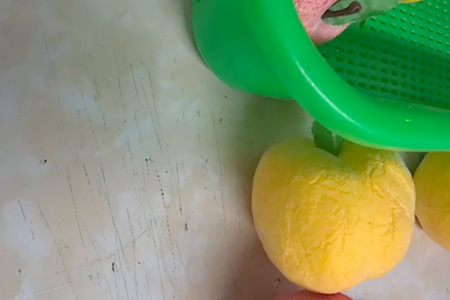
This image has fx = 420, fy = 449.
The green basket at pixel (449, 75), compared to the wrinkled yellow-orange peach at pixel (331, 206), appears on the right side in the image.
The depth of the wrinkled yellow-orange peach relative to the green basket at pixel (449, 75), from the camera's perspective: closer.
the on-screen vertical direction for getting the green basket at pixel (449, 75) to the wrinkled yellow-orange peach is down
